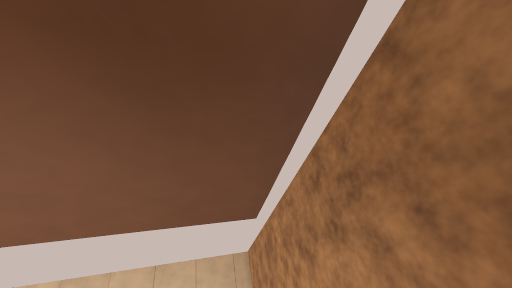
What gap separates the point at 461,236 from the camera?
17.31 inches

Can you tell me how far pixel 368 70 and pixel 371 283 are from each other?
68.8cm

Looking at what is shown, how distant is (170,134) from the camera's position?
1306 millimetres

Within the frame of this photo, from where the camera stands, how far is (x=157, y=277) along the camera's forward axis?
7.201ft

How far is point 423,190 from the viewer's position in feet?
1.684

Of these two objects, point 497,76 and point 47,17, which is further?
point 47,17

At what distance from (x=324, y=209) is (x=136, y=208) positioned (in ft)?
5.925

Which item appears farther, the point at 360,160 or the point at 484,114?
the point at 360,160

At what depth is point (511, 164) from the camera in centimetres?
36.7

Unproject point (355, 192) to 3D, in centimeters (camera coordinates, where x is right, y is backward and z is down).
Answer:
(35.2, -73.9, 17.2)

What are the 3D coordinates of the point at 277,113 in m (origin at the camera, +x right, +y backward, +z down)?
(0.137, -1.330, -0.194)

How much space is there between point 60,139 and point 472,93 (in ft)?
5.640

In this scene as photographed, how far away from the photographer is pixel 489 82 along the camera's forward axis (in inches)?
15.47

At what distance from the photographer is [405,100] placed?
55.4 centimetres

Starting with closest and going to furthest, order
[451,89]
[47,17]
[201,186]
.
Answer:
1. [451,89]
2. [47,17]
3. [201,186]

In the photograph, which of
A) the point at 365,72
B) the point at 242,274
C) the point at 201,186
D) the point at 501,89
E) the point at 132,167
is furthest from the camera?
the point at 242,274

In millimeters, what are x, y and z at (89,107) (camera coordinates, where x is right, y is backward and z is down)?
(-842, -1058, -185)

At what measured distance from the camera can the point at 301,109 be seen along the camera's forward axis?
134.1 centimetres

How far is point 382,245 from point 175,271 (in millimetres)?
2313

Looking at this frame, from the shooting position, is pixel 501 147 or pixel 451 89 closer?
pixel 501 147

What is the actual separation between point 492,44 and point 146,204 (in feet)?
7.440

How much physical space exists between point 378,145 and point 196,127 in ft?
3.280

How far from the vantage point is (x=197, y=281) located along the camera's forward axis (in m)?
2.238
